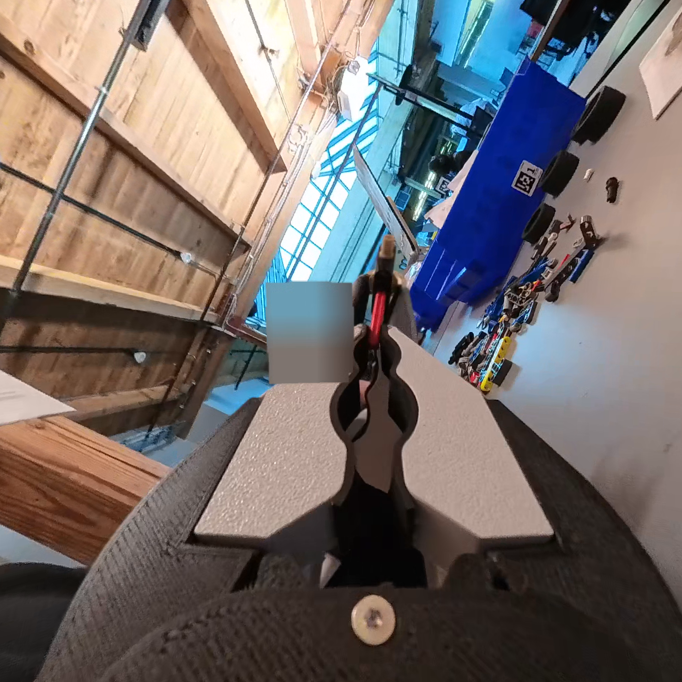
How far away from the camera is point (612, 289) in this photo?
8.08 inches

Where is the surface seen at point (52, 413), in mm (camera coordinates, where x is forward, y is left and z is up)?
(958, 676, -186)

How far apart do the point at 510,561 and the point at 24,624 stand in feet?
1.11

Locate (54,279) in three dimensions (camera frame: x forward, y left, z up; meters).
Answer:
(2.978, 2.047, 0.419)

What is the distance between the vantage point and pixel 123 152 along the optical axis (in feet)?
11.14

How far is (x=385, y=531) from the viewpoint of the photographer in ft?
0.63

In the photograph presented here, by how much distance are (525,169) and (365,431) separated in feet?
1.51

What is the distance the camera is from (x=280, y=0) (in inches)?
171.50

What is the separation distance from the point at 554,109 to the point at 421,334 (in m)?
0.70

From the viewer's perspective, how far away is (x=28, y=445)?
81.0 cm

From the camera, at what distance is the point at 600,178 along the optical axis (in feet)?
1.01

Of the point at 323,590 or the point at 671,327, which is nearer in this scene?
the point at 323,590

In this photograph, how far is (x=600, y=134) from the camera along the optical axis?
0.36 metres

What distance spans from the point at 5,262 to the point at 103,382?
1972mm

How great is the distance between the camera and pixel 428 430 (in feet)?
0.27

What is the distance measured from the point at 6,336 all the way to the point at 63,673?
395.8 cm

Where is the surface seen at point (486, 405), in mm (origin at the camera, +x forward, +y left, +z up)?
(88, -37, -17)

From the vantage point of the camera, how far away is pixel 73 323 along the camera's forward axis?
367.0 centimetres
